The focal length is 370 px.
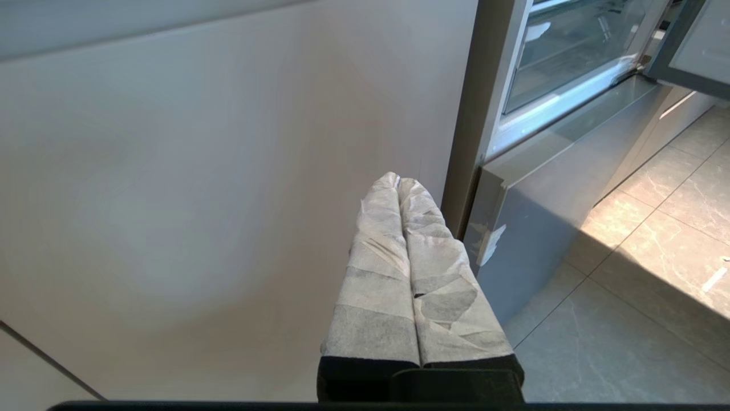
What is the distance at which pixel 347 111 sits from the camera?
1.262 feet

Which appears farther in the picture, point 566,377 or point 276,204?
point 566,377

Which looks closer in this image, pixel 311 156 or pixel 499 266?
pixel 311 156

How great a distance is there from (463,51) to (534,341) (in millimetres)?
1081

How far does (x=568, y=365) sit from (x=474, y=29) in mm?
1117

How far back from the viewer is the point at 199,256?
1.193ft

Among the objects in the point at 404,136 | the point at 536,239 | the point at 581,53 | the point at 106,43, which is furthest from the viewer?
the point at 536,239

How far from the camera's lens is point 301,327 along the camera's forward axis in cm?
56.8

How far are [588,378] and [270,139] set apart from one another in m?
1.255

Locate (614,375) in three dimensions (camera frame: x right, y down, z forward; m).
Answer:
(0.776, 0.515, 1.146)

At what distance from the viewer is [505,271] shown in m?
0.823

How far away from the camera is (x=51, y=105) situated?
22.6 centimetres

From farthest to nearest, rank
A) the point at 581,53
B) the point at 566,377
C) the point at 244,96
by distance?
the point at 566,377 → the point at 581,53 → the point at 244,96

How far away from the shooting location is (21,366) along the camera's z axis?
30.5cm

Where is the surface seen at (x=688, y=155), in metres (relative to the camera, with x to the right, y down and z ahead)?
(1.696, -0.280, 1.934)

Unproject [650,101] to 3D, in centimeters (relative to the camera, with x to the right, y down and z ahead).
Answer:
(64.6, -24.2, 83.5)

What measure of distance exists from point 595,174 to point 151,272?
91.6 cm

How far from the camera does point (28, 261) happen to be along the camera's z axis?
265 mm

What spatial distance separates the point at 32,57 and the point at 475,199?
572mm

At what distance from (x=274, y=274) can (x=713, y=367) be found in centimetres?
146.2

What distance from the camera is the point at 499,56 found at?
1.570 ft

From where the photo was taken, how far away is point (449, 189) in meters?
0.657

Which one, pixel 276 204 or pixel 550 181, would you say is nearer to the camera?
pixel 276 204
